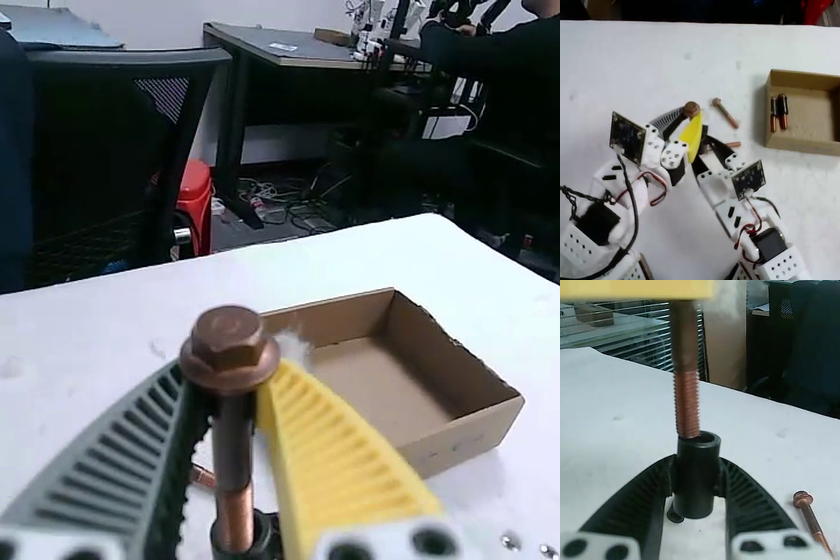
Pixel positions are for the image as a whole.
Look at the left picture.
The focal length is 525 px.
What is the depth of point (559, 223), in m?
1.584
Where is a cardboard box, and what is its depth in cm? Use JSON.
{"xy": [458, 426], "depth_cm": 33.6}
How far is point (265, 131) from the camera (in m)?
2.343
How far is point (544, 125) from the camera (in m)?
1.504
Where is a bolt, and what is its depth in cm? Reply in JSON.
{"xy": [229, 350], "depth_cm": 10.8}
